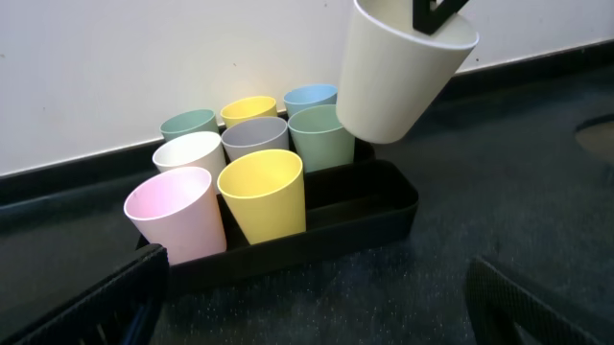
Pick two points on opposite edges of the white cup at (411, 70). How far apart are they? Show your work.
True size ~ 7.1 cm
Endpoints: (343, 58), (451, 77)
Size in pixels = sqrt((451 - 343)**2 + (77 - 58)**2) = 110 px
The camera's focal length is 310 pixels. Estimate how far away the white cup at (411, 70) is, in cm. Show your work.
Depth = focal length * true size / size in pixels = 310 * 7.1 / 110 = 20.0 cm
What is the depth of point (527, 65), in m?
0.510
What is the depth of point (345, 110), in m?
0.239
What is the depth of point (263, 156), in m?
0.296
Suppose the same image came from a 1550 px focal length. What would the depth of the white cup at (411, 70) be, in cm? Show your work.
Depth = focal length * true size / size in pixels = 1550 * 7.1 / 110 = 100.0 cm
